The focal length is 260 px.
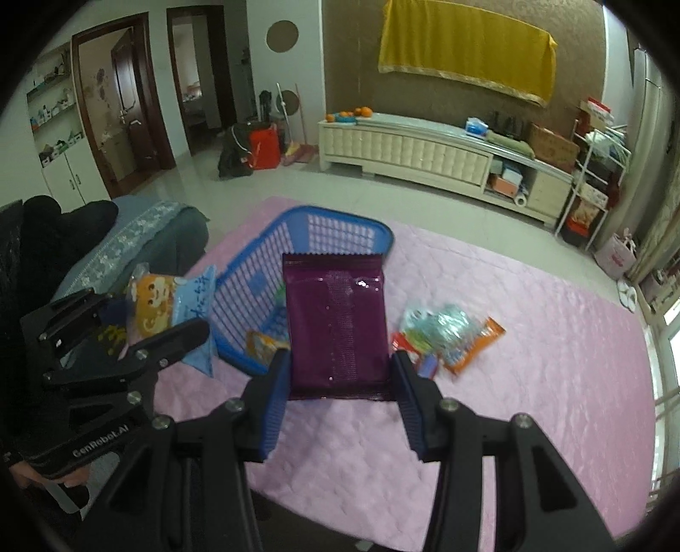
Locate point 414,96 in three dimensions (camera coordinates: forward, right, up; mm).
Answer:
(1377, 502, 1321)

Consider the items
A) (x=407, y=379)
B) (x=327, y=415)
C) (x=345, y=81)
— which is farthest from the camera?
(x=345, y=81)

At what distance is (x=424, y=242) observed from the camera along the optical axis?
51.7 cm

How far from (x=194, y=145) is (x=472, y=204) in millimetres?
3214

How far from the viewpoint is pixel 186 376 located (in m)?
0.325

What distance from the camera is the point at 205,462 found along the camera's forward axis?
0.165 feet

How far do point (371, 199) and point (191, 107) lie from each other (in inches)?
152.66

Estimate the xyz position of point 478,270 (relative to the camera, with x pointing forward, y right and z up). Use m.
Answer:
(0.461, 0.270, 0.035)

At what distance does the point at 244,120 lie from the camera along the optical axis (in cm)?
267.3

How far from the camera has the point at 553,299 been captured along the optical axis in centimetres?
40.5

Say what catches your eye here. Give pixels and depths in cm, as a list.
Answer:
- purple snack packet (336, 327): 11.7 cm
- basket (340, 234): 39.4 cm
- pink table (531, 382): 30.2 cm
- orange packet (480, 344): 32.0 cm

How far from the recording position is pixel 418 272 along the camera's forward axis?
1.509 feet

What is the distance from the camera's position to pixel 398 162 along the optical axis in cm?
148.6

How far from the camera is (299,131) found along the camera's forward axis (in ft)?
6.079

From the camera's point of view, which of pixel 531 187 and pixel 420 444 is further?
pixel 531 187

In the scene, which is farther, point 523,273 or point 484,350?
point 523,273

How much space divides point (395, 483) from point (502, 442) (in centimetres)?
25.1

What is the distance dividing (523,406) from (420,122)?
1.667m
